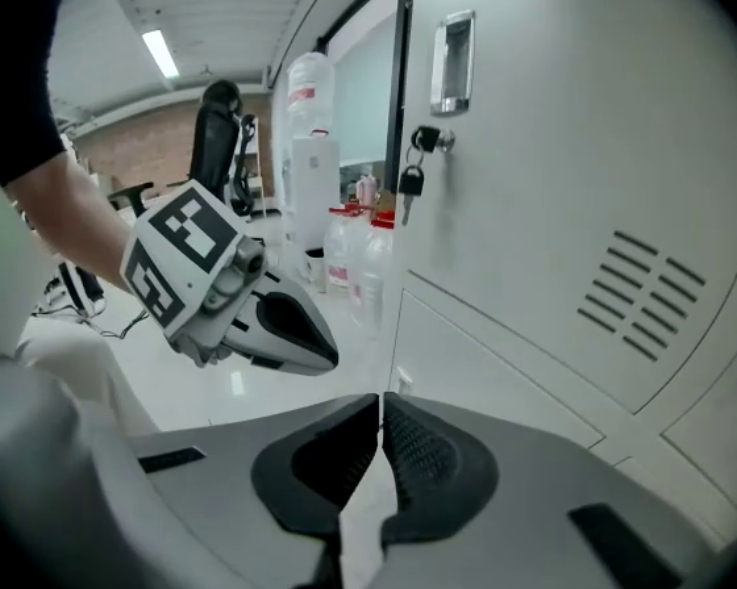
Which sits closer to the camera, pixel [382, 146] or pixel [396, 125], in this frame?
Pixel [396, 125], I think.
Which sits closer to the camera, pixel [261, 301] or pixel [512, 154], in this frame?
Pixel [512, 154], I think.
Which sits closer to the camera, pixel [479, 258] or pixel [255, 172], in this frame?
Pixel [479, 258], I think.
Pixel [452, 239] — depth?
Close to 17.6 cm.
